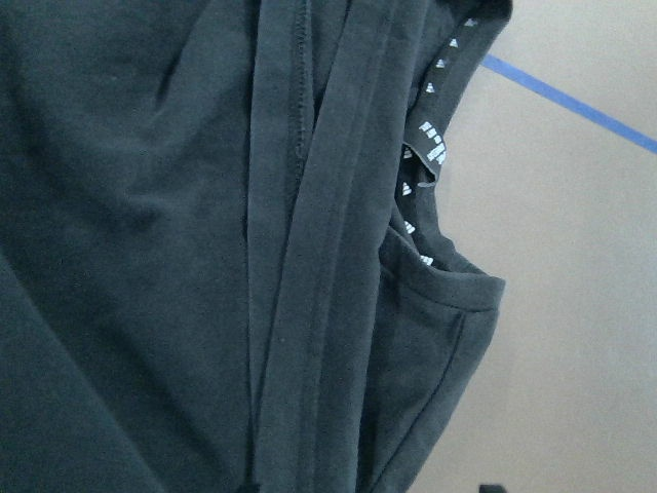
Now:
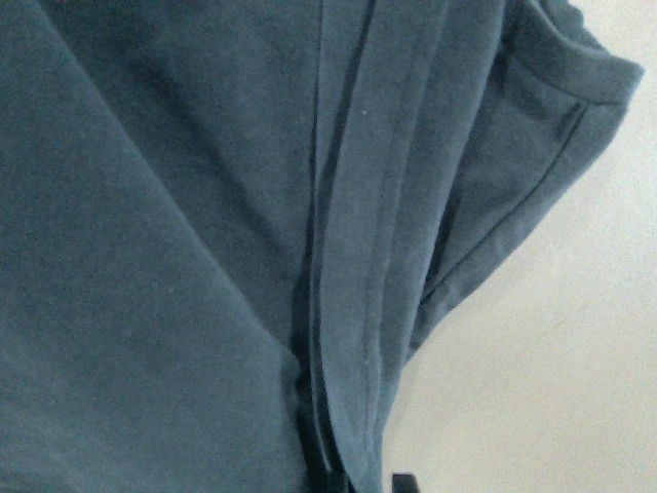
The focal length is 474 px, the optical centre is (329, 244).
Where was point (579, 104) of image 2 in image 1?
[460, 313]
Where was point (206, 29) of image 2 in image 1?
[159, 294]
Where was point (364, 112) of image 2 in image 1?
[287, 341]
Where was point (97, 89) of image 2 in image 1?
[69, 351]
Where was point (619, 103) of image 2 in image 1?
[491, 309]
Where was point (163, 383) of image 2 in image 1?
out of view
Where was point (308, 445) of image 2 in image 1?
out of view
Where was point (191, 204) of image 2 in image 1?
[144, 436]
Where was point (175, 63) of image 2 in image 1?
[133, 322]
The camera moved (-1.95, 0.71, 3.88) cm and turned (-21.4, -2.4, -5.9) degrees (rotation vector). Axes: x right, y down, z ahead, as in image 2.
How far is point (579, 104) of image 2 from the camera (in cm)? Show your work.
In image 1: (460, 313)
Lens distortion: small
Without the rotation = (460, 313) rotated by (21.4, 2.4, 5.9) degrees = (485, 148)
Disparity in x = 485 - 579 = -94 px
Pixels from centre = 485 - 329 = 156 px
Depth = (focal length · move right - pixels from centre · move ahead) / disparity = (474 · (-1.95) - 156 · 3.88) / (-94) = (-924.3 - 605.28) / (-94) = -1529.58 / (-94) = 16.3 cm
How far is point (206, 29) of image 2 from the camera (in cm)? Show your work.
In image 1: (159, 294)
Lens distortion: small
Without the rotation = (159, 294) rotated by (21.4, 2.4, 5.9) degrees = (180, 97)
Disparity in y = 97 - 29 = 68 px
Pixels from centre = 97 - 244 = -147 px
Depth = (focal length · move down - pixels from centre · move ahead) / disparity = (474 · 0.71 - (-147) · 3.88) / 68 = (336.54 - (-570.36)) / 68 = 906.9 / 68 = 13.3 cm
